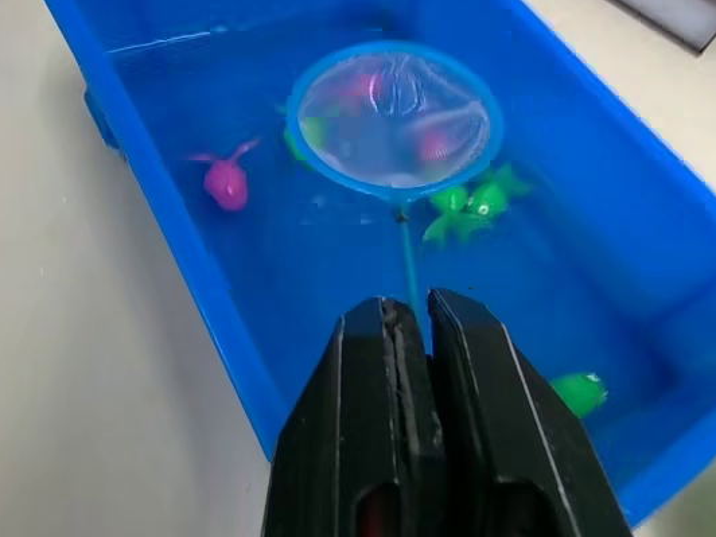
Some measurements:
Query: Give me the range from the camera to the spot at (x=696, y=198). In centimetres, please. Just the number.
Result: 18.7
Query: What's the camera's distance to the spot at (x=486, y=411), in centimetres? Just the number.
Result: 6.1
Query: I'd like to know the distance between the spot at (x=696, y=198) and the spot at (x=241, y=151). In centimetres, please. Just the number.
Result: 18.7
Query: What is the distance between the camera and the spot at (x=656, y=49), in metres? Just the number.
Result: 0.346
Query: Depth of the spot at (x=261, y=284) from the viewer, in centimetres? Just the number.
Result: 21.8
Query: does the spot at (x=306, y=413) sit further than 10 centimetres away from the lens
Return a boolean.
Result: False
